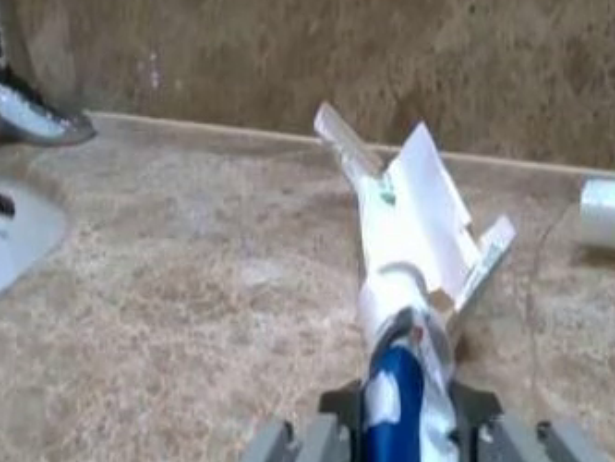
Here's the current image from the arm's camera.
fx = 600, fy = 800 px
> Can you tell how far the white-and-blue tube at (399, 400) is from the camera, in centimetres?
19.5 cm
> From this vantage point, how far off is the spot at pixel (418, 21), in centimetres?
44.1 cm
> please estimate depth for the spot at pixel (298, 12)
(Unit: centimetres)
49.2 cm
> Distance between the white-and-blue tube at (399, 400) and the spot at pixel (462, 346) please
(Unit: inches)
2.8 in
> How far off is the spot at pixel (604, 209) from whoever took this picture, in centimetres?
29.0 cm
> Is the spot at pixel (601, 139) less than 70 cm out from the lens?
yes
